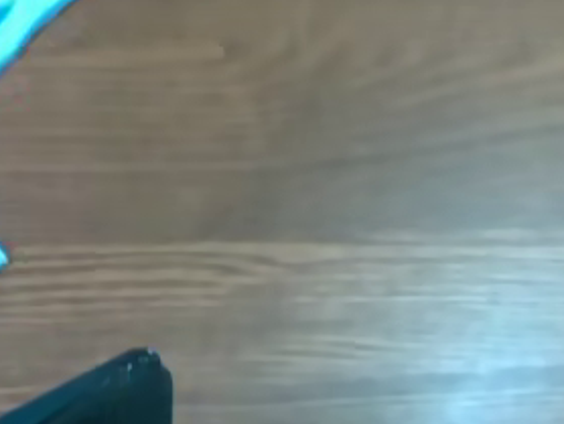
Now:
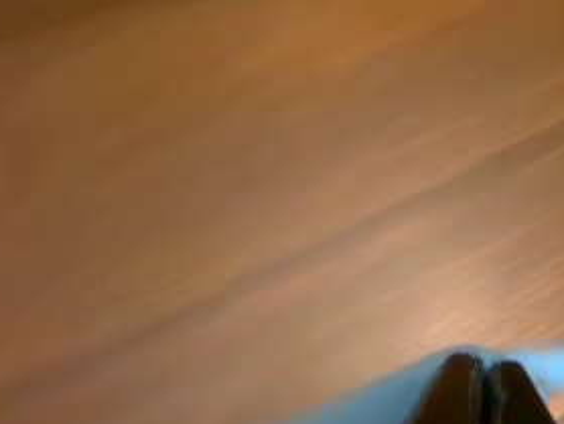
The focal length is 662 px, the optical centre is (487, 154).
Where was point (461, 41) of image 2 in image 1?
out of view
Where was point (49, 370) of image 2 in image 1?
out of view
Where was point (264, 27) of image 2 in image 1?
out of view
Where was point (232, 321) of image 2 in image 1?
out of view
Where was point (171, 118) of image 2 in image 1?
out of view
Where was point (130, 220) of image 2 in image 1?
out of view
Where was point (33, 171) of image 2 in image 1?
out of view
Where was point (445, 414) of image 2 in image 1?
on the gripper
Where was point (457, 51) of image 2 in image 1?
out of view
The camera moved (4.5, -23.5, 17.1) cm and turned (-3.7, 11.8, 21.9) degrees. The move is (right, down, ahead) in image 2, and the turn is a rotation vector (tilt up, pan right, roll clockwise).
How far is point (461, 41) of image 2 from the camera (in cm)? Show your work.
Match in image 1: out of view, so can't triangulate
Estimated depth ≈ 35.8 cm
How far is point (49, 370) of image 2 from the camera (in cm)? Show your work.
Match in image 1: out of view, so can't triangulate
Estimated depth ≈ 25.8 cm
